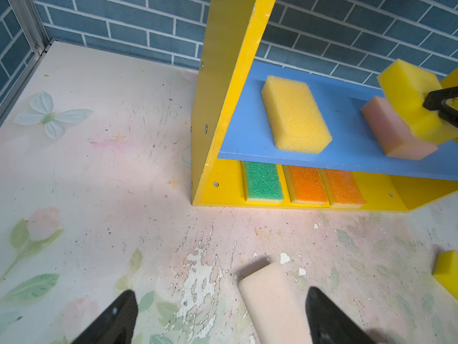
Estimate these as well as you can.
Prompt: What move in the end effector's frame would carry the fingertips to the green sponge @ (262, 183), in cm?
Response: right by 8.3 cm, down by 8.7 cm, forward by 27.0 cm

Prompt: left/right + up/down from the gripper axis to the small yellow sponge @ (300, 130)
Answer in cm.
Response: right by 10.4 cm, up by 2.5 cm

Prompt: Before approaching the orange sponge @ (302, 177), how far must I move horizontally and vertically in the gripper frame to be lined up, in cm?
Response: right by 17.2 cm, down by 9.2 cm

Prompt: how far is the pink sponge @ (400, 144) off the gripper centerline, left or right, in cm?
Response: right by 27.0 cm

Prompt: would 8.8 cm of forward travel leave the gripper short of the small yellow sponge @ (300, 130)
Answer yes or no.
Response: yes

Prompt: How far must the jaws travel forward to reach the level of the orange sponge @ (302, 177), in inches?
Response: 12.0 in

